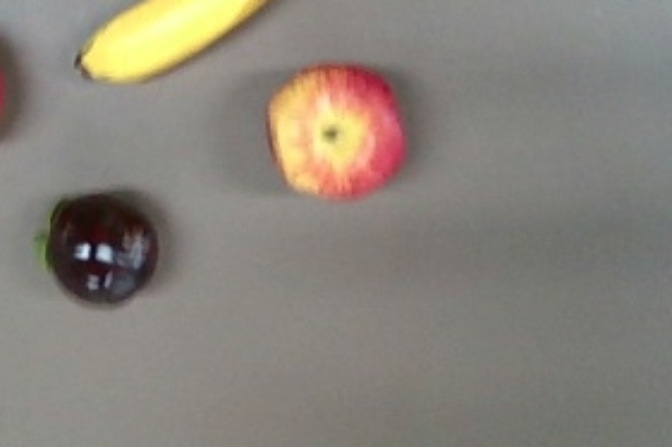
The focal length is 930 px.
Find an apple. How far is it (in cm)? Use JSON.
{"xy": [336, 120], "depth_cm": 44.9}
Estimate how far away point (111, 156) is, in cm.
52.0
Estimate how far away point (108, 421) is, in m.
0.547
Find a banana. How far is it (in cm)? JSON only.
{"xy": [161, 32], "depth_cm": 47.3}
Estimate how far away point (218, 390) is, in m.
0.542
